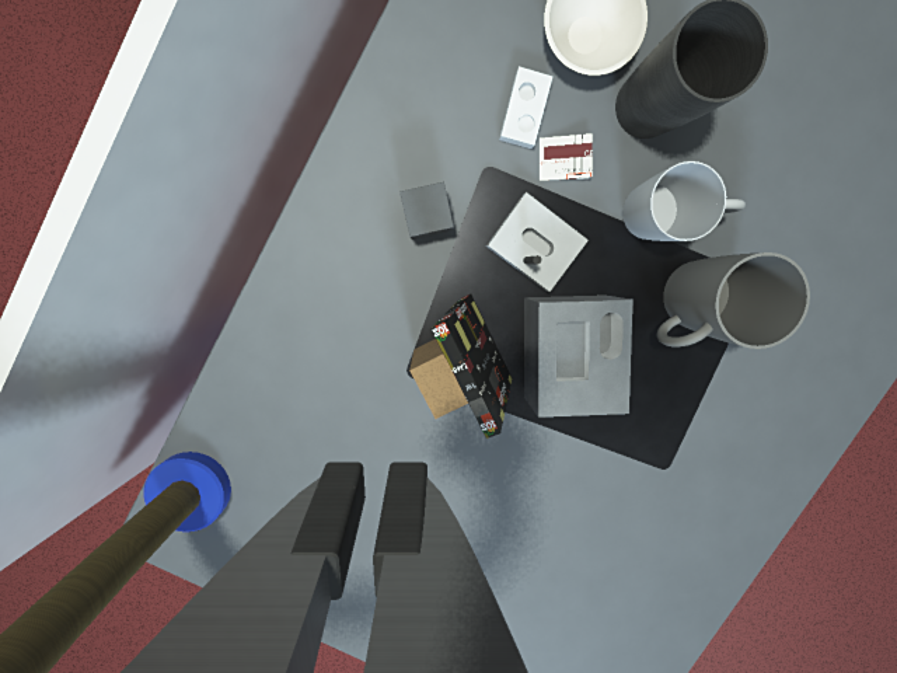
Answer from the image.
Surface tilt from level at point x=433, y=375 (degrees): 0
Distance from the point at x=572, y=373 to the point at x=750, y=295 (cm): 21.6
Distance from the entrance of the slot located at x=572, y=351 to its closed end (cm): 1.3
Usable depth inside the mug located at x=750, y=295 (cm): 10.3
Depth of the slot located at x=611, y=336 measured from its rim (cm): 3.0
